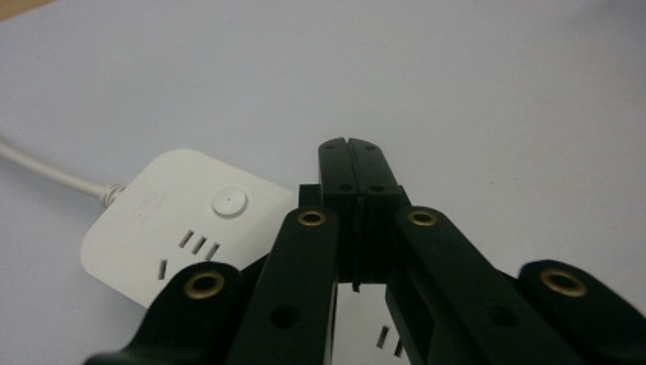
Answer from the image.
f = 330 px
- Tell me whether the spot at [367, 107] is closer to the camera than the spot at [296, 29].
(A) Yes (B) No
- (A) Yes
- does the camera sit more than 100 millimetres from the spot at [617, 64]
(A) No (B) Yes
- (B) Yes
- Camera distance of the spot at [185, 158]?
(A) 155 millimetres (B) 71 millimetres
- (A) 155 millimetres
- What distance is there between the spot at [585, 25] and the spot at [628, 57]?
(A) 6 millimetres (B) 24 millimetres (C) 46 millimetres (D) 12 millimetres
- (C) 46 millimetres
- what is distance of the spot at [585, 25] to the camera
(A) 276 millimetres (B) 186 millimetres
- (A) 276 millimetres
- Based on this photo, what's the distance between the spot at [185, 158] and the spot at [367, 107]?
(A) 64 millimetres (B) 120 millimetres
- (B) 120 millimetres
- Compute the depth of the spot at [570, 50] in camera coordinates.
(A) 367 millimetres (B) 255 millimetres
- (B) 255 millimetres
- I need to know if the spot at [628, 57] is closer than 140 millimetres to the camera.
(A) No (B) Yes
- (A) No
